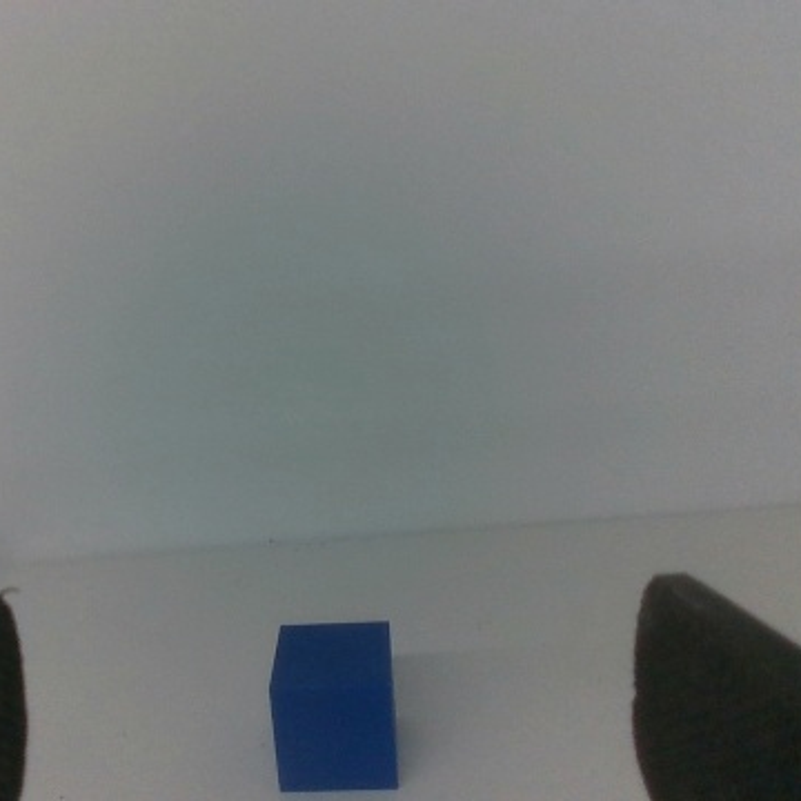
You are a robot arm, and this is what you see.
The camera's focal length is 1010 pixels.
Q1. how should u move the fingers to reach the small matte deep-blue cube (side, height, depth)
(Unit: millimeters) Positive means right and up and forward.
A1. [12, -184, 247]

